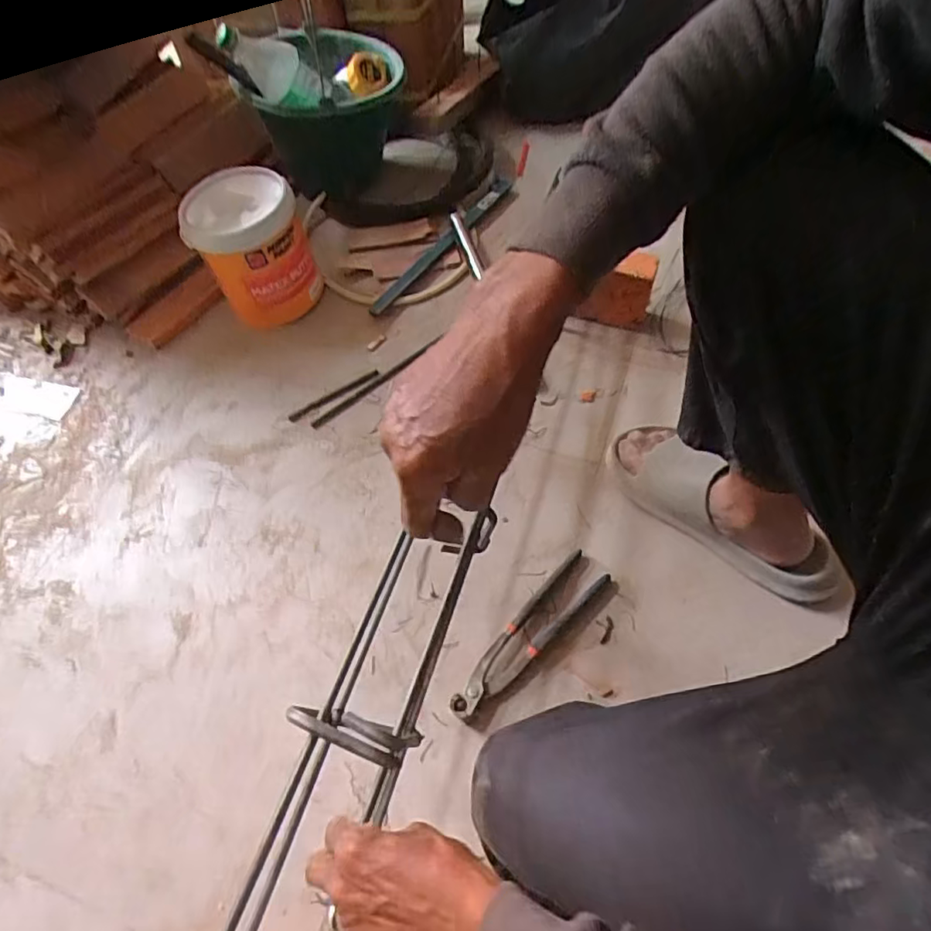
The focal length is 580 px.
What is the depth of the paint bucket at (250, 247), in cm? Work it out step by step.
Opposite edges: (221, 170), (274, 327)
Real size parallel to the image plane ≈ 24.6 cm
Size in the image = √((274 − 221)² + (327 − 170)²) = 166 px
Depth = focal length × real size ÷ size in the image = 580 × 24.6 ÷ 166 = 86.0 cm
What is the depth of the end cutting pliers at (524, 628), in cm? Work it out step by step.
Opposite edges: (593, 566), (453, 713)
Real size parallel to the image plane ≈ 21.7 cm
Size in the image = √((593 − 453)² + (713 − 566)²) = 203 px
Depth = focal length × real size ÷ size in the image = 580 × 21.7 ÷ 203 = 62.0 cm
